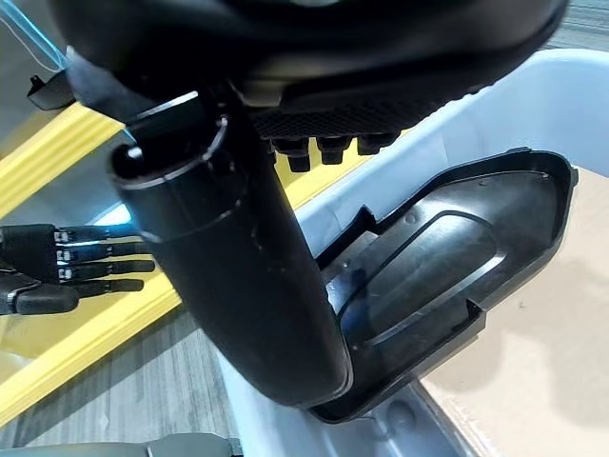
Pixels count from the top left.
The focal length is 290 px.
What is the Euclidean distance between the surface at column 186, row 250 and the surface at column 265, row 296? No need to be exact. Write numbers in words. -> two centimetres
depth from camera for the surface at column 155, row 376
No need to be exact. Write numbers in words. -> eighty centimetres
How far from the camera would you say the surface at column 186, row 250 is? No need to be exact. Write numbers in words. -> six centimetres
Am I right that the surface at column 137, row 420 is closer to the camera than the surface at column 236, row 168, or not? -> nope
What is the true 3D distance from the surface at column 236, row 168 to the surface at column 587, row 288? No need to be exact. Write numbers in words. -> thirty centimetres
The surface at column 587, row 288 is how far from the camera? No need to be exact. Write numbers in words. -> twenty-two centimetres
Ranking the surface at column 265, row 296 and the surface at column 185, row 380 by distance from the camera, which comes out farther? -> the surface at column 185, row 380
